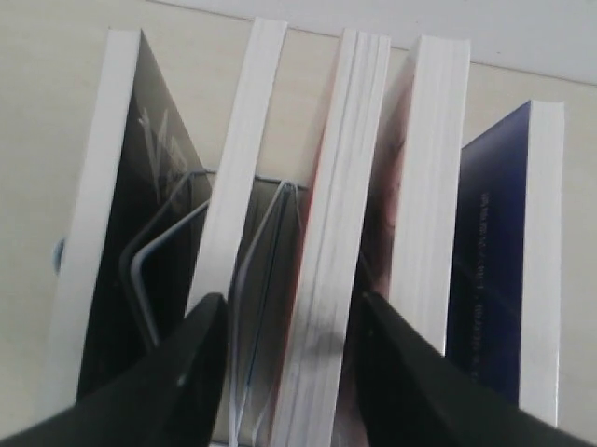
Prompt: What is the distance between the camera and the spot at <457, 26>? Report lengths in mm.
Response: About 357 mm.

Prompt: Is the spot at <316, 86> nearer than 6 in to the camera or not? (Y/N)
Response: N.

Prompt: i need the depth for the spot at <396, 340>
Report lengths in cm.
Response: About 9.3 cm.

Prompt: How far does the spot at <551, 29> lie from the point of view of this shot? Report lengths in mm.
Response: About 340 mm.

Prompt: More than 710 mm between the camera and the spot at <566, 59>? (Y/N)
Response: N.

